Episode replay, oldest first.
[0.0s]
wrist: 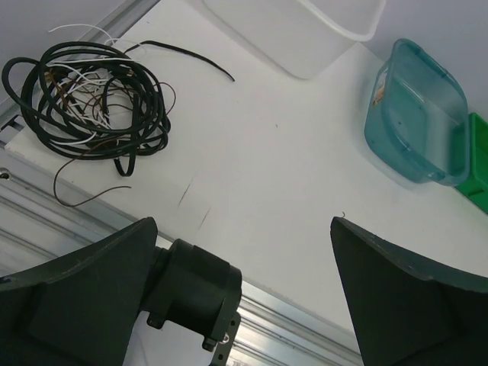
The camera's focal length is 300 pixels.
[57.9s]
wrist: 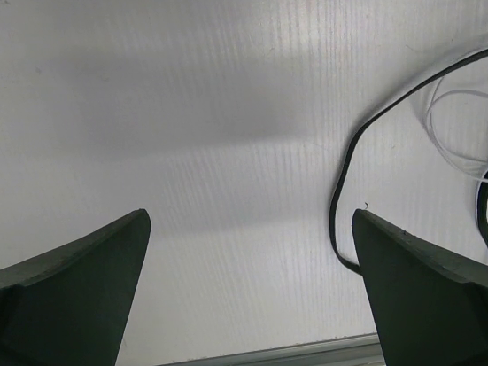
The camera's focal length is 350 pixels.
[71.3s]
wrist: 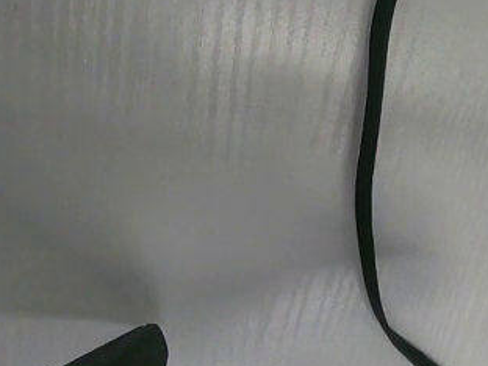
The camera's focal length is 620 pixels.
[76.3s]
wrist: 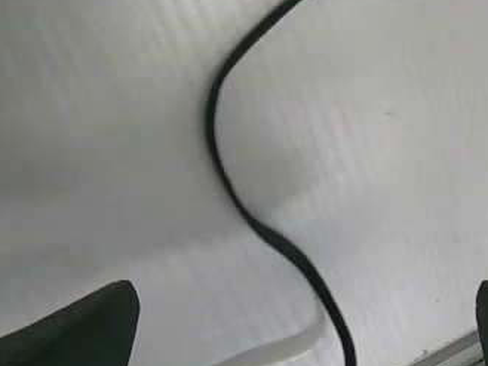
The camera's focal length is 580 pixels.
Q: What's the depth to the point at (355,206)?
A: 0.201 meters.
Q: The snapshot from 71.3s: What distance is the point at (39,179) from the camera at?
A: 0.147 meters.
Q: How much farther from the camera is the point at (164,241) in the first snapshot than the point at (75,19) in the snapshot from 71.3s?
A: 0.243 meters.
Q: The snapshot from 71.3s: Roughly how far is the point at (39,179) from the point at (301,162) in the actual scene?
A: 0.060 meters.
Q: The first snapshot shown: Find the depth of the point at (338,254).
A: 0.137 meters.
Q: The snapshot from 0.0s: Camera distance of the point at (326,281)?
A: 0.472 meters.
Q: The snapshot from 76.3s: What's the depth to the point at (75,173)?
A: 0.174 meters.
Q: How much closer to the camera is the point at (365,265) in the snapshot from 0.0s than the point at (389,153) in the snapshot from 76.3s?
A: 0.092 meters.
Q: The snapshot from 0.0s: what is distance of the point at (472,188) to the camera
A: 0.710 meters.
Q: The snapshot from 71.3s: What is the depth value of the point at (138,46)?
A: 0.144 meters.
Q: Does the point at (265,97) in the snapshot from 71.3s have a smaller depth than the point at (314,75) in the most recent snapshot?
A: Yes.
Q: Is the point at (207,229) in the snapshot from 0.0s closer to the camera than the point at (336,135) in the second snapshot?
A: No.
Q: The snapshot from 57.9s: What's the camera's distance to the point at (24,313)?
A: 0.070 meters.
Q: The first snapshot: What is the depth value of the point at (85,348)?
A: 0.085 meters.
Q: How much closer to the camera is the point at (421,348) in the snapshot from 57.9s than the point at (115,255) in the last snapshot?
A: 0.096 meters.
